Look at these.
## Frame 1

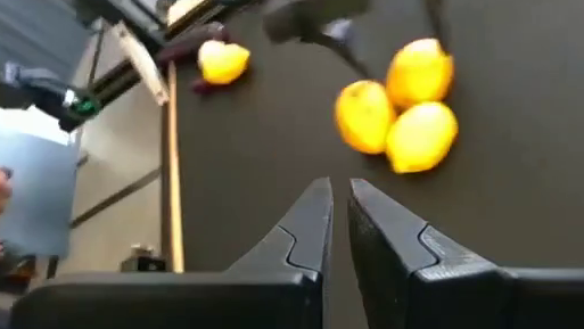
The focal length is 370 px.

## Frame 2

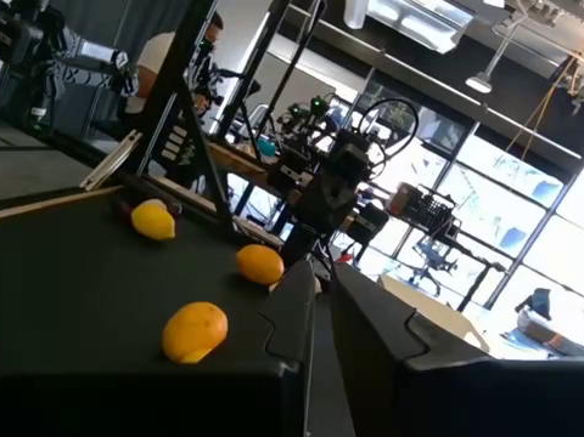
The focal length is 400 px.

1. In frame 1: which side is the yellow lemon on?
Right.
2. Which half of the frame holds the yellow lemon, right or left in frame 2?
Left.
